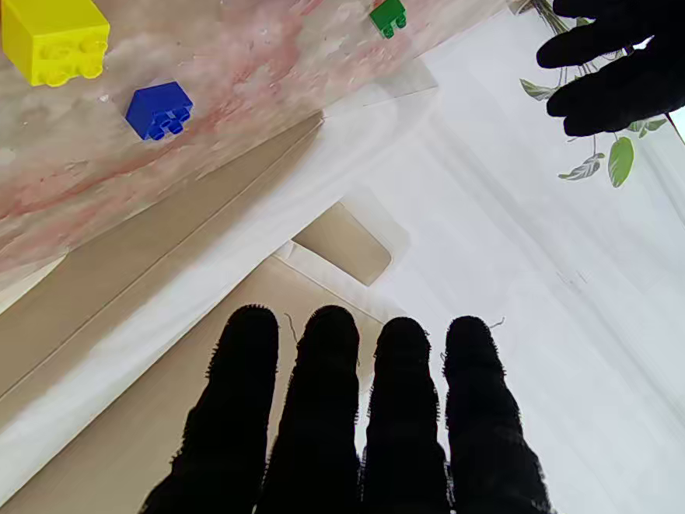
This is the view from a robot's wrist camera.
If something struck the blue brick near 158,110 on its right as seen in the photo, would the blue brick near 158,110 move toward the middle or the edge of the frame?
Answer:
the edge
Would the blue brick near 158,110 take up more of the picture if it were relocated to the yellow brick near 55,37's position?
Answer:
yes
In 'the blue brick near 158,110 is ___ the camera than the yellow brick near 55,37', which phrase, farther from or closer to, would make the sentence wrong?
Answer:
closer to
